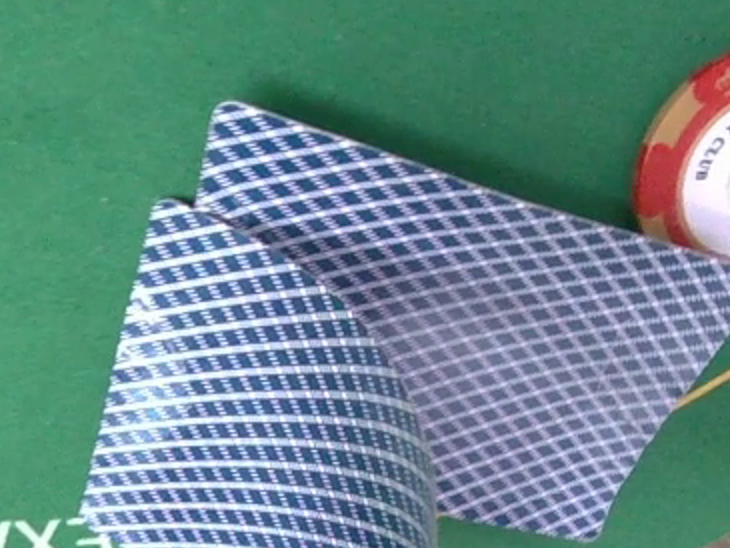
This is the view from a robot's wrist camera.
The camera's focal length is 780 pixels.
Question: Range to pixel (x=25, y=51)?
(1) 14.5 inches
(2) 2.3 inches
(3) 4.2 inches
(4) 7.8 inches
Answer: (3)

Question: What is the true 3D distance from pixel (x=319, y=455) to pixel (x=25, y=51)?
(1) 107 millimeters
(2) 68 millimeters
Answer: (2)

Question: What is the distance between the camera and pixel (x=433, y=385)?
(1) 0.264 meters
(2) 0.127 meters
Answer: (2)

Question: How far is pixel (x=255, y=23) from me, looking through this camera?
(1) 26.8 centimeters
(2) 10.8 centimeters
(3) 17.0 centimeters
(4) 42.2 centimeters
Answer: (2)

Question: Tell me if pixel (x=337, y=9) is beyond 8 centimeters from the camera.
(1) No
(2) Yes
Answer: (2)

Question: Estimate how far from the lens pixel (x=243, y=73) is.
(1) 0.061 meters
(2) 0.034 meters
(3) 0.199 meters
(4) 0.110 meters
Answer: (4)

